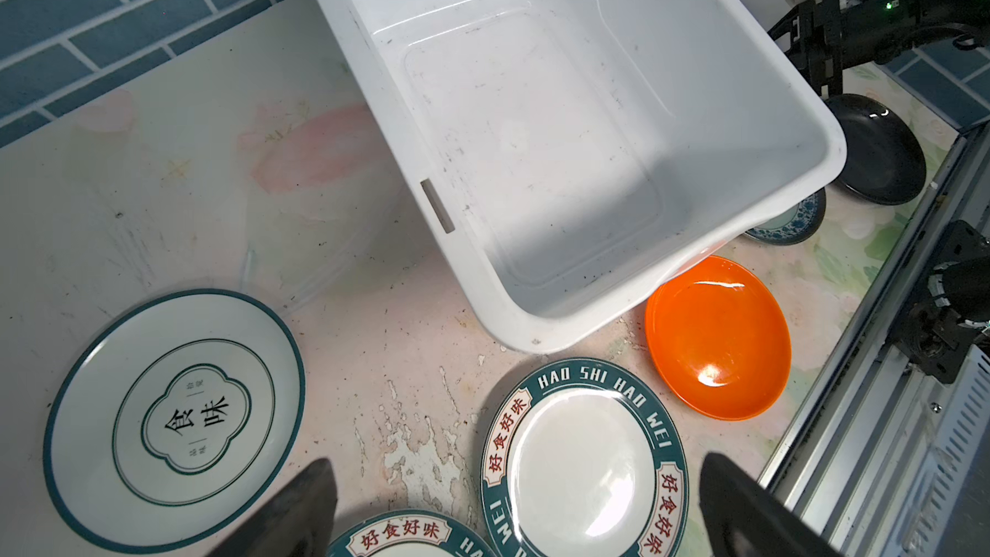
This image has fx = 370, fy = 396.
If the gripper moves 380 mm in the direction it points, is it still short of the white dark-rimmed plate at (171,420), or not?

No.

left or right to line up w/ the white dark-rimmed plate at (171,420)?

left

